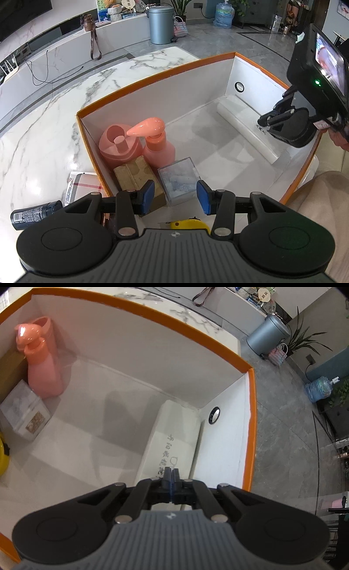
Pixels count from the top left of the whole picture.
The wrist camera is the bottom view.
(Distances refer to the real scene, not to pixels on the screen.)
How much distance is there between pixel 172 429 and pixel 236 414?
0.07 m

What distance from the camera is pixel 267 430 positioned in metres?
0.94

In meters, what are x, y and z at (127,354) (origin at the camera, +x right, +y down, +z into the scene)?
(-0.053, -0.095, 0.176)

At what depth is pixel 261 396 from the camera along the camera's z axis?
3.335 feet

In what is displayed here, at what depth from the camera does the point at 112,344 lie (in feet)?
0.54

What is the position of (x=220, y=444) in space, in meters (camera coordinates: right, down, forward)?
(0.049, 0.010, 0.157)

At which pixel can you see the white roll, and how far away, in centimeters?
[175, 439], 18.3 centimeters

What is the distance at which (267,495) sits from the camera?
0.79 m

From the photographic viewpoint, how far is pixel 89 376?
0.19 meters

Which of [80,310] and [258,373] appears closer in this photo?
[80,310]

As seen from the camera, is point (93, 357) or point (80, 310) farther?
point (93, 357)

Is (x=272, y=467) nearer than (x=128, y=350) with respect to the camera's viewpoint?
No

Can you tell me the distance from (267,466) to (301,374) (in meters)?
1.71

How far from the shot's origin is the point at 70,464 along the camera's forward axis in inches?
6.20

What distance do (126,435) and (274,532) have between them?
0.18 metres

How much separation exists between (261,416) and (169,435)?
38.21 inches

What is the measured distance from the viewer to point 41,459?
144mm

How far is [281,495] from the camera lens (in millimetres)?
838
